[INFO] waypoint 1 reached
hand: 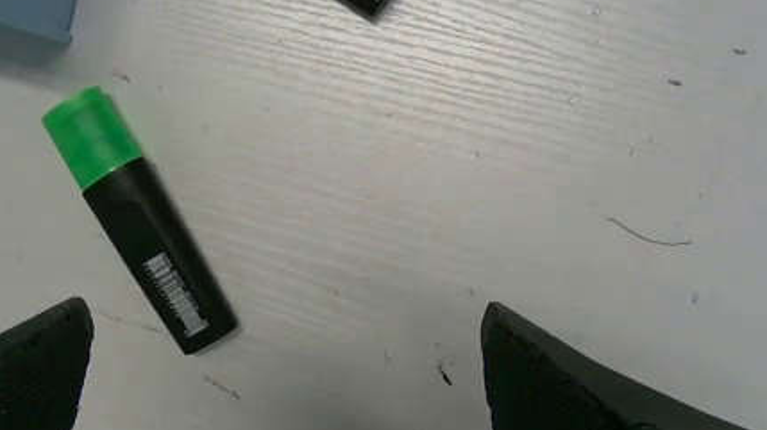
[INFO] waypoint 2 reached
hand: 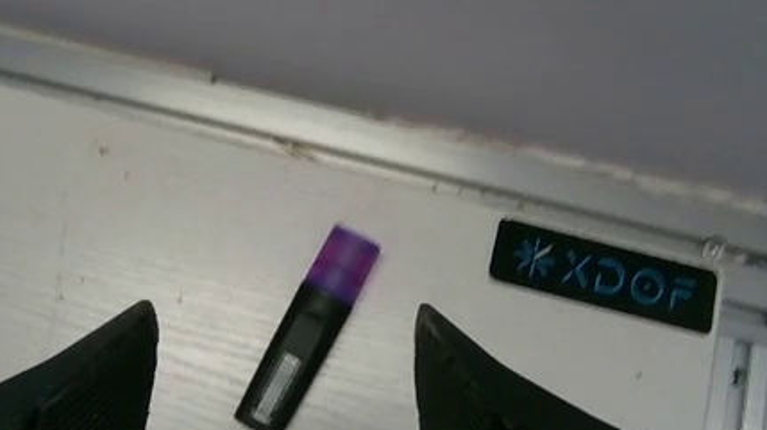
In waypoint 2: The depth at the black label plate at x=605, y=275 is 34.9 cm.
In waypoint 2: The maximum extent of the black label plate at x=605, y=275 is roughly 11.1 cm.
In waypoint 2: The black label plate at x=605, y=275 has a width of 3.2 cm.
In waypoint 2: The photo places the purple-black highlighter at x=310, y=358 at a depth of 33.5 cm.
